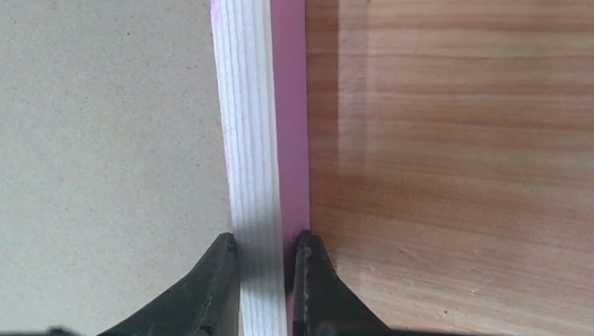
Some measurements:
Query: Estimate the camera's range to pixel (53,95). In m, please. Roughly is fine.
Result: Roughly 0.17 metres
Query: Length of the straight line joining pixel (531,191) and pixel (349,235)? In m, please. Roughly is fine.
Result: Roughly 0.05 metres
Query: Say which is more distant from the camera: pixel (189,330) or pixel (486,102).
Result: Pixel (486,102)
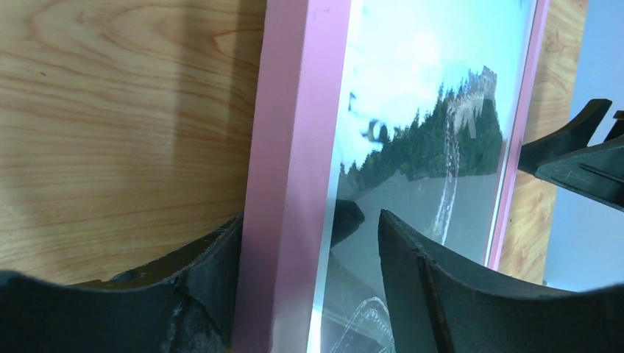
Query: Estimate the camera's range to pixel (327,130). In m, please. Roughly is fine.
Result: Roughly 0.12 metres
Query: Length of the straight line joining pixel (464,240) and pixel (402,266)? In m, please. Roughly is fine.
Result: Roughly 0.20 metres
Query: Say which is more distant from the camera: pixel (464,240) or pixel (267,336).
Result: Pixel (464,240)
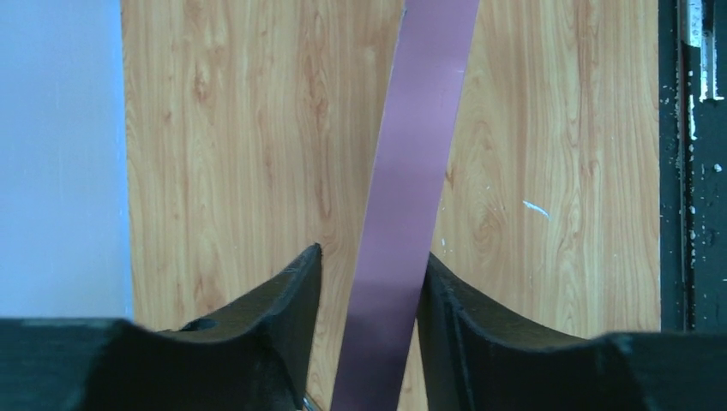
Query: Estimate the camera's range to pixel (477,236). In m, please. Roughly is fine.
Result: Roughly 0.42 metres
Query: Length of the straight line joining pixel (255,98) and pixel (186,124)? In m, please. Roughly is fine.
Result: Roughly 0.12 metres
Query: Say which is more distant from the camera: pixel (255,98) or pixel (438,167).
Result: Pixel (255,98)
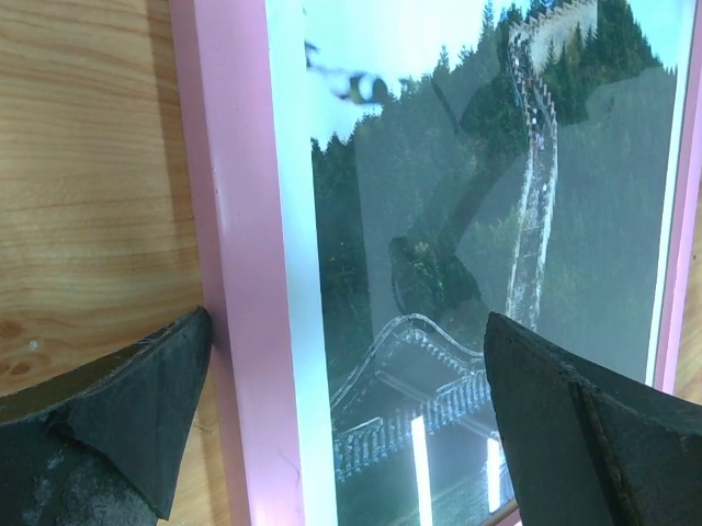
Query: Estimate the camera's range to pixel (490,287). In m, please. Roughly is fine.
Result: Roughly 0.22 metres
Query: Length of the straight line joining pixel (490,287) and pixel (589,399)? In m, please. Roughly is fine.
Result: Roughly 0.13 metres
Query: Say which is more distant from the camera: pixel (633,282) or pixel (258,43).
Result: Pixel (633,282)
